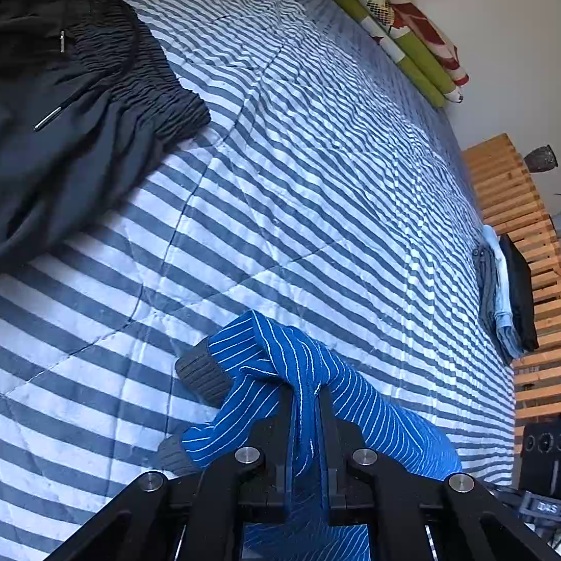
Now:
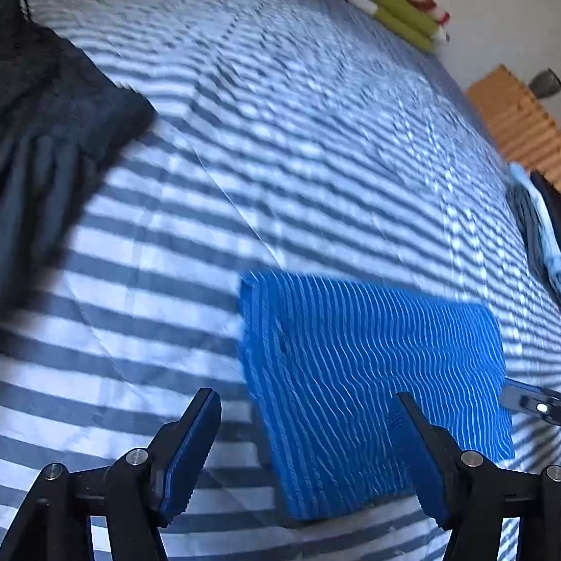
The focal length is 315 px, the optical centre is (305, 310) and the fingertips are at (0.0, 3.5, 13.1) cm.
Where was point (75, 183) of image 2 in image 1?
[147, 156]
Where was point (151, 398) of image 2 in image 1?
[167, 323]
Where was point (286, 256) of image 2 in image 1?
[279, 253]
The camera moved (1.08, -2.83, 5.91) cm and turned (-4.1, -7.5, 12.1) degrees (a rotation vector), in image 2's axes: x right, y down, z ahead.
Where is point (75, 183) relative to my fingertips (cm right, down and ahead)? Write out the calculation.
Match in image 1: (147, 156)
Lens distortion: too large to triangulate
Depth ≈ 11.2 cm
Right of the camera ≈ -11.0 cm
Down from the camera ≈ -6.1 cm
Offset = (right, down, depth) - fingertips = (-11.0, -6.1, 11.2) - (0.0, 3.5, 13.1) = (-11.0, -9.6, -1.9) cm
Is that point where the fingertips would close? no
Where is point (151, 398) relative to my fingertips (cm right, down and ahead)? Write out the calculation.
Match in image 1: (167, 323)
Lens distortion: too large to triangulate
Depth ≈ 11.9 cm
Right of the camera ≈ -6.5 cm
Down from the camera ≈ 3.7 cm
Offset = (right, down, depth) - fingertips = (-6.5, 3.7, 11.9) - (0.0, 3.5, 13.1) = (-6.5, 0.2, -1.2) cm
Is that point where the fingertips would close? no
